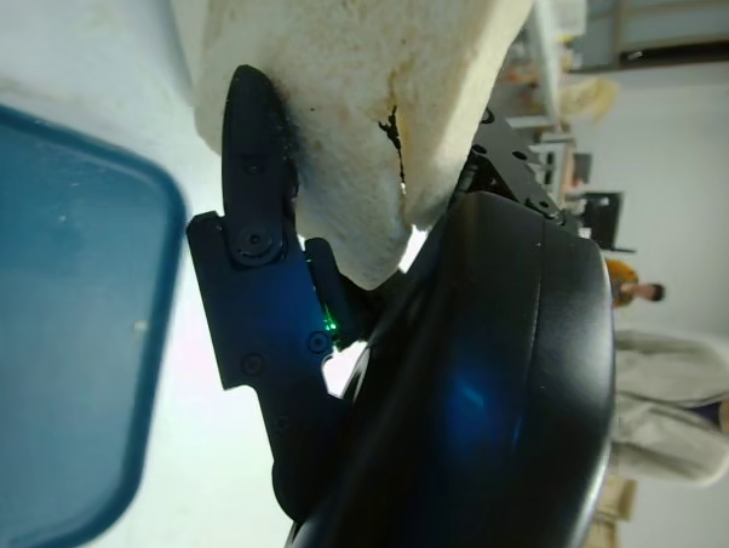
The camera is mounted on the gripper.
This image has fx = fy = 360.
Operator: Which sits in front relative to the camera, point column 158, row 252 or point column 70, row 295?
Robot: point column 70, row 295
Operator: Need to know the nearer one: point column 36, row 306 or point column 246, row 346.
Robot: point column 246, row 346
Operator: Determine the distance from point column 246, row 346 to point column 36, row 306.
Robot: around 8.3in
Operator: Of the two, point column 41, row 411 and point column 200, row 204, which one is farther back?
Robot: point column 200, row 204
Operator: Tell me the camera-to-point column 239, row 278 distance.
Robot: around 2.9in
